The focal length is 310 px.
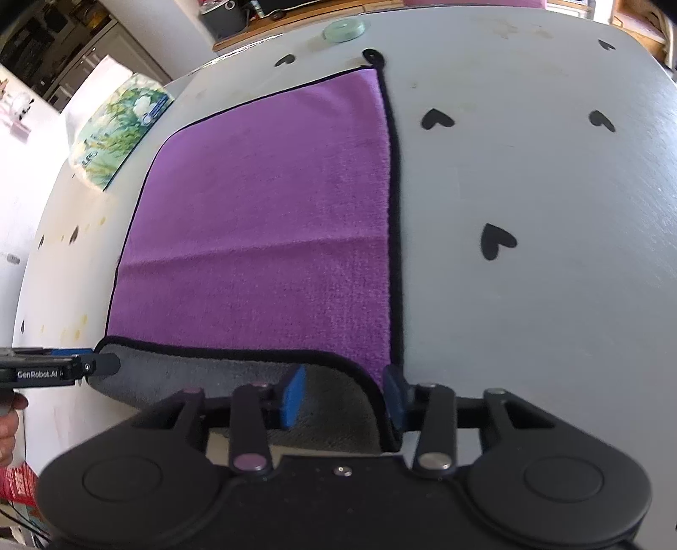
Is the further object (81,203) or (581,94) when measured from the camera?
(81,203)

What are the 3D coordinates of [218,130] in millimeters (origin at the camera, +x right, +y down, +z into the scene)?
(-136, -174, 284)

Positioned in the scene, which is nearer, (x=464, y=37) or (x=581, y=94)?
(x=581, y=94)

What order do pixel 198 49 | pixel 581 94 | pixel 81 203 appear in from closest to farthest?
pixel 581 94 → pixel 81 203 → pixel 198 49

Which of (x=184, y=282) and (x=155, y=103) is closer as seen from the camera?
(x=184, y=282)

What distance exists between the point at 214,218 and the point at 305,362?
151mm

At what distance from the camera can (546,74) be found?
200mm

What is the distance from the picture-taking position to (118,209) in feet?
1.033

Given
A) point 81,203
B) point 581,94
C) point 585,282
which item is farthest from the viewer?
point 81,203

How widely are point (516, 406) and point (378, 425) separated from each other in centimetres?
9.0

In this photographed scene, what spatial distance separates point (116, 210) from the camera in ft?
1.037

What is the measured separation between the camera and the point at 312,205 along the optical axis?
21.9cm

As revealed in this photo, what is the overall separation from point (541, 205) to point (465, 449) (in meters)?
0.160

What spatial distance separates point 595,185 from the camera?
6.52 inches

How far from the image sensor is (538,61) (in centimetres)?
20.7

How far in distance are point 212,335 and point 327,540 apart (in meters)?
0.200

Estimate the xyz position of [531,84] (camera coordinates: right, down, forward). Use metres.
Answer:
(0.169, -0.190, 0.202)

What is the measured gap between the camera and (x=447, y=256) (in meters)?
0.185

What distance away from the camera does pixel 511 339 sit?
16.1 centimetres

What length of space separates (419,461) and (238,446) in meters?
0.038

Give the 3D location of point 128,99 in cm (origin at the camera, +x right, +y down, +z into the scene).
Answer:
(-30.0, -26.9, 29.5)

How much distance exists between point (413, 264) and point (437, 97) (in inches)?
6.21

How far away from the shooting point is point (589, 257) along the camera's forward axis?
6.19 inches
